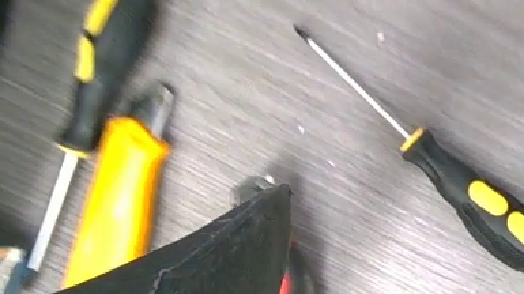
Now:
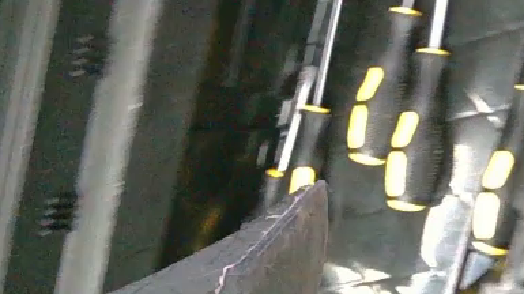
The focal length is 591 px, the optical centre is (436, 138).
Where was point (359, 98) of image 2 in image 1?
out of view
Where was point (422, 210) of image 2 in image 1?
out of view
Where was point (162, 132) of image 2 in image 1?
out of view
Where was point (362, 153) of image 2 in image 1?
out of view
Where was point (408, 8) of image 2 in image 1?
out of view
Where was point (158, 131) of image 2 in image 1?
out of view
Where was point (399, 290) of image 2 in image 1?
out of view
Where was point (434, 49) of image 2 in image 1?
out of view
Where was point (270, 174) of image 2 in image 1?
out of view
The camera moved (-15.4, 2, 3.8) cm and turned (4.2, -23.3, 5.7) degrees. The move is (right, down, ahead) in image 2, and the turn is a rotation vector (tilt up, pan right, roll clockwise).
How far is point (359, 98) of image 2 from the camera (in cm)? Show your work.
Same point in image 1: out of view, so can't triangulate
Depth ≈ 32.0 cm
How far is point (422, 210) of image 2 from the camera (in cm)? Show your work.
Same point in image 1: out of view, so can't triangulate
Depth ≈ 32.4 cm
